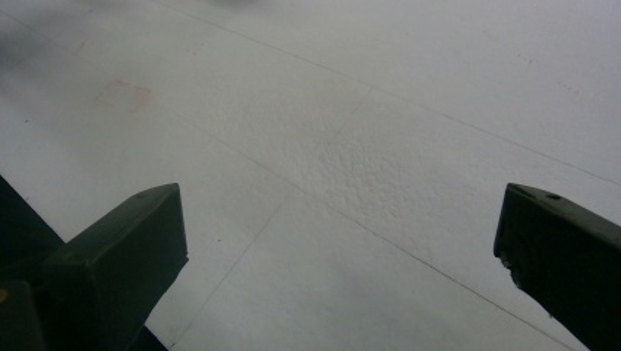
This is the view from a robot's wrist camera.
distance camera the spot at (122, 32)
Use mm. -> 297 millimeters
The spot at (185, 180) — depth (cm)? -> 21.0 centimeters
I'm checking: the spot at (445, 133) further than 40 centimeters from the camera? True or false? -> false
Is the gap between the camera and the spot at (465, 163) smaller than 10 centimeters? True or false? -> false
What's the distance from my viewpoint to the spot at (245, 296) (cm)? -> 16.9 centimeters
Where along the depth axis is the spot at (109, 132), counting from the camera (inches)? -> 9.4 inches
